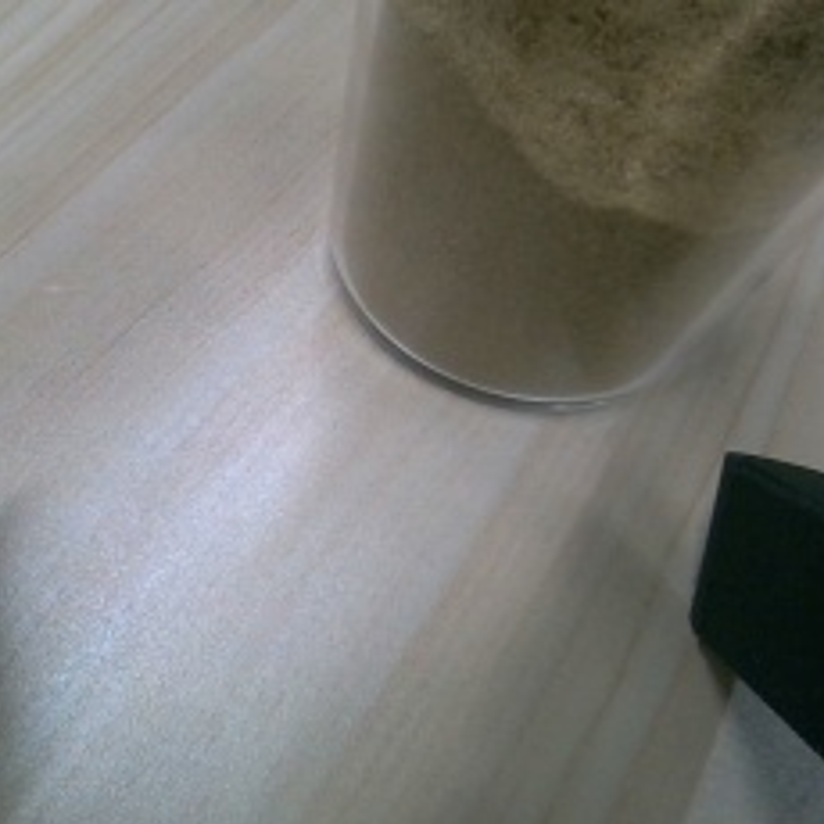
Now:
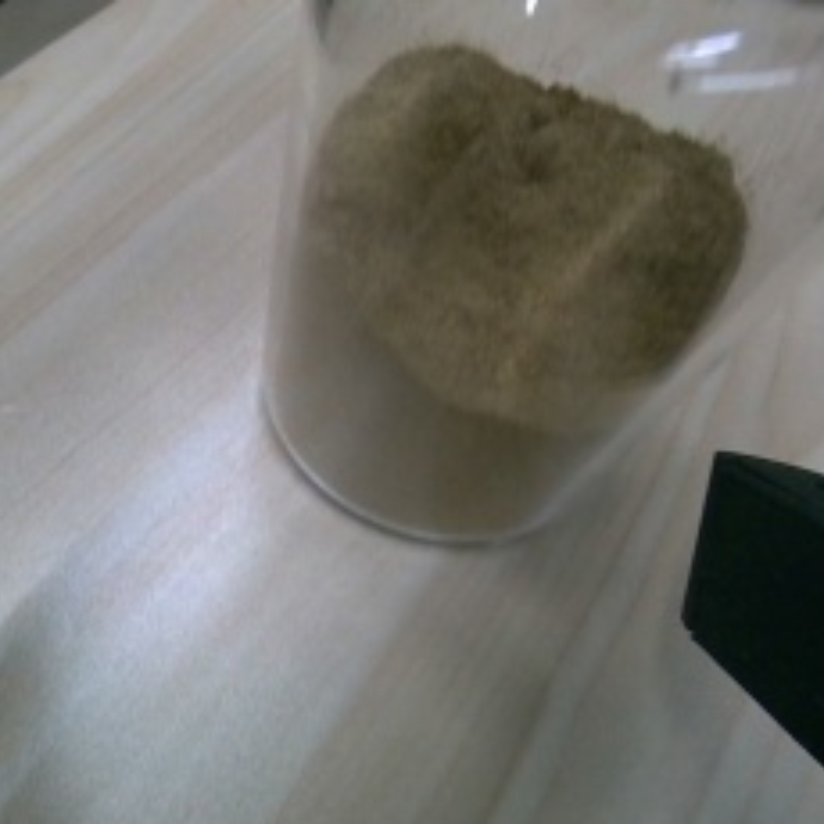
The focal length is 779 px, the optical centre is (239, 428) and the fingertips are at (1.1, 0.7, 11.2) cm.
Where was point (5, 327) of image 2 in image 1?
[46, 204]
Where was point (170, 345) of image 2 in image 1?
[225, 216]
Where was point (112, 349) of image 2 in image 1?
[163, 223]
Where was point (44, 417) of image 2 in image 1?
[94, 294]
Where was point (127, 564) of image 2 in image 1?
[194, 441]
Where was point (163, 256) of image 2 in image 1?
[211, 125]
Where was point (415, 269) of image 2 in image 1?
[522, 64]
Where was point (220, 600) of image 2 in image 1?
[299, 475]
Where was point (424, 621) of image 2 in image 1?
[524, 494]
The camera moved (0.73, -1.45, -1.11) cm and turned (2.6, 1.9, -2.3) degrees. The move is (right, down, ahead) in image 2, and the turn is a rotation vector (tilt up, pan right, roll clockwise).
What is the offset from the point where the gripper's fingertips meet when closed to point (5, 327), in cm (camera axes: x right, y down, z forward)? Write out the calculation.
Match in image 1: (46, 204)
Lens distortion: small
Corrected for the turn = (46, 204) rotated by (-2.6, -1.9, 2.3) degrees = (29, 232)
Parallax in y = 232 − 327 = -95 px
Pixels from centre = 232 − 428 = -196 px
Depth = (focal length × move down − pixels from centre × move ahead) ÷ parallax = (779 × (-1.45) − (-196) × (-1.11)) ÷ (-95) = (-1129.55 − 217.56) ÷ (-95) = -1347.11 ÷ (-95) = 14.2 cm
Right of the camera = (x − centre x) × depth ÷ focal length = (5 − 239) × 14.2 ÷ 779 = -4.3 cm
Down from the camera = (y − centre y) × depth ÷ focal length = (327 − 428) × 14.2 ÷ 779 = -1.8 cm
From the fingertips = (right, down, depth) − fingertips = (-4.3, -1.8, 14.2) − (1.1, 0.7, 11.2) = (-5.4, -2.5, 3.0) cm
Is that point where the fingertips would close? no
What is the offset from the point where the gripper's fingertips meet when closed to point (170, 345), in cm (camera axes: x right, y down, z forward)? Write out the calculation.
Match in image 1: (225, 216)
Lens distortion: small
Corrected for the turn = (225, 216) rotated by (-2.6, -1.9, 2.3) degrees = (207, 252)
Parallax in y = 252 − 345 = -93 px
Pixels from centre = 252 − 428 = -176 px
Depth = (focal length × move down − pixels from centre × move ahead) ÷ parallax = (779 × (-1.45) − (-176) × (-1.11)) ÷ (-93) = (-1129.55 − 195.36) ÷ (-93) = -1324.91 ÷ (-93) = 14.2 cm
Right of the camera = (x − centre x) × depth ÷ focal length = (170 − 239) × 14.2 ÷ 779 = -1.3 cm
Down from the camera = (y − centre y) × depth ÷ focal length = (345 − 428) × 14.2 ÷ 779 = -1.5 cm
From the fingertips = (right, down, depth) − fingertips = (-1.3, -1.5, 14.2) − (1.1, 0.7, 11.2) = (-2.4, -2.2, 3.0) cm
Is that point where the fingertips would close? no
